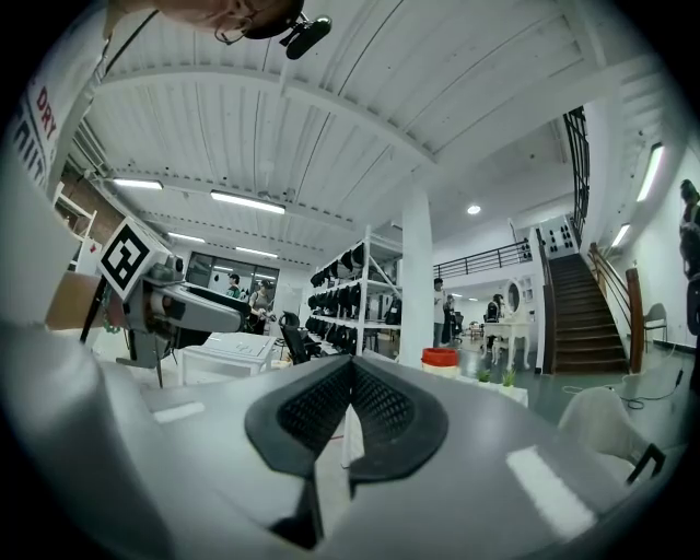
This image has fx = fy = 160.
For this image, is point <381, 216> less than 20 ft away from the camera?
yes
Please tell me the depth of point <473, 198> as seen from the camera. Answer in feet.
16.6
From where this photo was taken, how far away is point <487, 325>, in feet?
8.7
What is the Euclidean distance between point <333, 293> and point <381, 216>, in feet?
4.7
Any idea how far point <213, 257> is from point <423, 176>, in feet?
19.6
